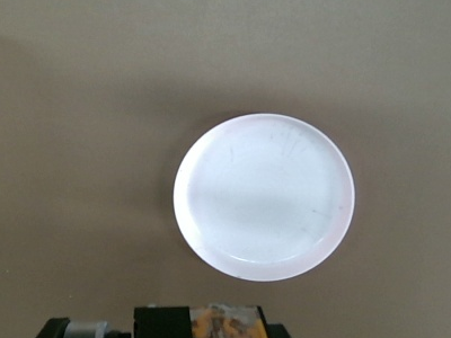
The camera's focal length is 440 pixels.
how wide the round white plate is in inches? Roughly is fine. Tell me briefly.
=> Roughly 7 inches.
Say the depth of the round white plate. Answer in inches. Roughly is fine. Answer in a sentence.
=> That's 18 inches.
